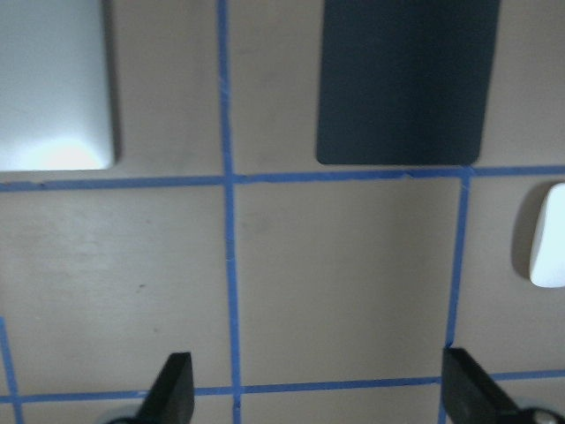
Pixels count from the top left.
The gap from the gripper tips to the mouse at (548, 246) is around 37 cm.
